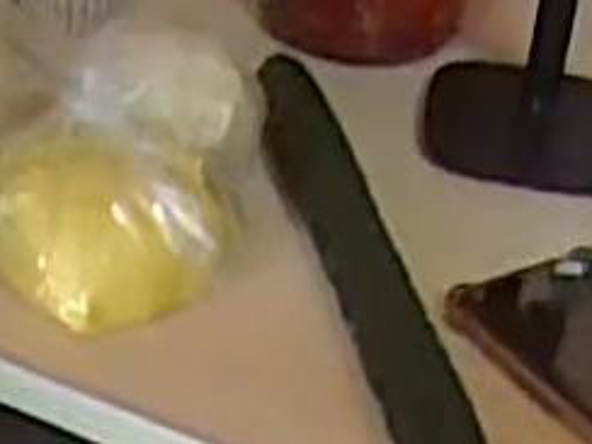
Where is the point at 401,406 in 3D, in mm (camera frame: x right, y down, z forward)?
(36, 63, 580)

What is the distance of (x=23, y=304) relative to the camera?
639 mm

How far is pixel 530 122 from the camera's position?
0.786 metres

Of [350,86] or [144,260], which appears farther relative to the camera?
[350,86]

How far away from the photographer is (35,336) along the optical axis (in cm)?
63.5

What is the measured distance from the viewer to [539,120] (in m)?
0.789

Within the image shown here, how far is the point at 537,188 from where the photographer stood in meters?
0.756

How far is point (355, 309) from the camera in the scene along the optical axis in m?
0.635

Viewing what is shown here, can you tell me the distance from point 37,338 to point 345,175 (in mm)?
145

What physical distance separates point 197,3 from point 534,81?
195mm

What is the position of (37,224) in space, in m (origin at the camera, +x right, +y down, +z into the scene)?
(-0.095, 0.001, 0.619)

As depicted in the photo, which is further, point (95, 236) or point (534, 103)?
point (534, 103)

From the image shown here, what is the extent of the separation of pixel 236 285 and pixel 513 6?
0.847 feet

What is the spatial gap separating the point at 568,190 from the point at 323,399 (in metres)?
0.182

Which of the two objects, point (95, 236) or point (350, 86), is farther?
point (350, 86)

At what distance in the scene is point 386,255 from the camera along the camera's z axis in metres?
0.659

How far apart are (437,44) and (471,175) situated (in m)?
0.132

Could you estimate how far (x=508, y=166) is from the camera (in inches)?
30.05

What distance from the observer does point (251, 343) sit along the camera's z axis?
673 millimetres

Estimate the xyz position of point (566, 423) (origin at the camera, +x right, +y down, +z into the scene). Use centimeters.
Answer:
(9.6, 7.1, 59.7)

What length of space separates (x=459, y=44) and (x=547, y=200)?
0.149 meters
